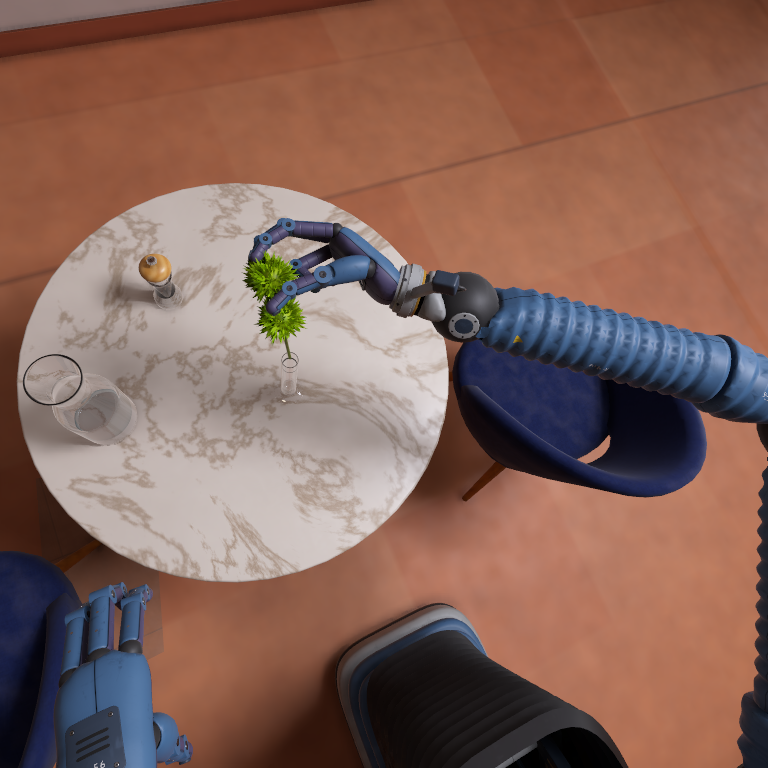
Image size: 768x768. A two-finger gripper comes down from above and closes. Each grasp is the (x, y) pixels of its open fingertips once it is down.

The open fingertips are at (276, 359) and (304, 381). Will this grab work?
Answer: Yes

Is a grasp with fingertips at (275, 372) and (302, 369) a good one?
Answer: Yes

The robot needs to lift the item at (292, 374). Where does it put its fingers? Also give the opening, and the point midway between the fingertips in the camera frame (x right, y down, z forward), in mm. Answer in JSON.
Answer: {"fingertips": [[276, 366], [302, 368]], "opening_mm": 44, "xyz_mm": [-159, -28, 888]}

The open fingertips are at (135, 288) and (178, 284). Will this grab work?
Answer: No

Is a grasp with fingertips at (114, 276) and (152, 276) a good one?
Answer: No

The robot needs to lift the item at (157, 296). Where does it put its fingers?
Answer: [[134, 276], [176, 262]]

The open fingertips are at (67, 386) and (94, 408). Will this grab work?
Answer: Yes

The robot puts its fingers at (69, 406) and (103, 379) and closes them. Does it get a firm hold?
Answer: No

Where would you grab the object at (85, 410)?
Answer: [[53, 419], [91, 372]]

